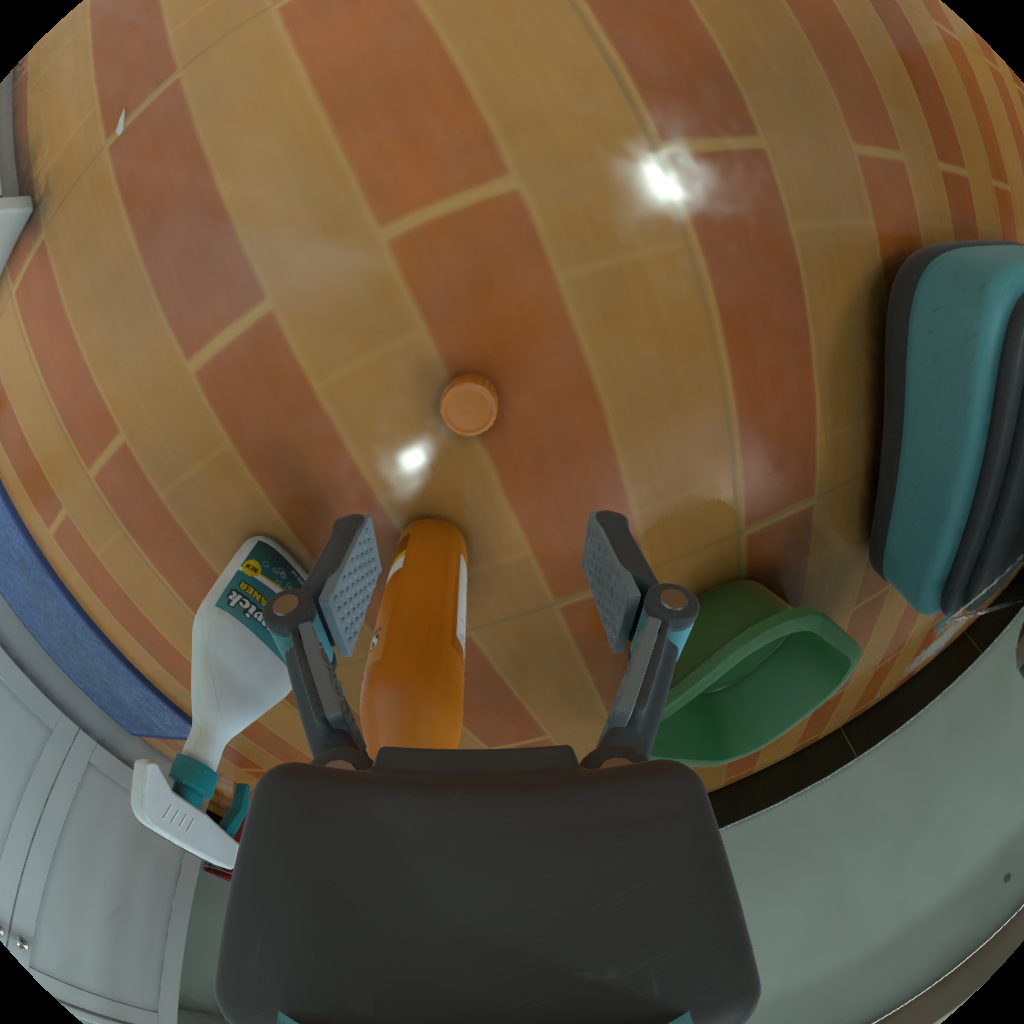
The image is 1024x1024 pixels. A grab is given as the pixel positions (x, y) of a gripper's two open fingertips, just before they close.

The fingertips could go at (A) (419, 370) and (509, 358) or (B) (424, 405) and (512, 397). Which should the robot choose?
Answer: B

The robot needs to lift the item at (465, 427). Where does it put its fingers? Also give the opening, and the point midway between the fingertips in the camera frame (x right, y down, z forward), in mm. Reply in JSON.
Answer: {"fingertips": [[426, 396], [509, 407]], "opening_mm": 59, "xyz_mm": [-31, -77, 273]}

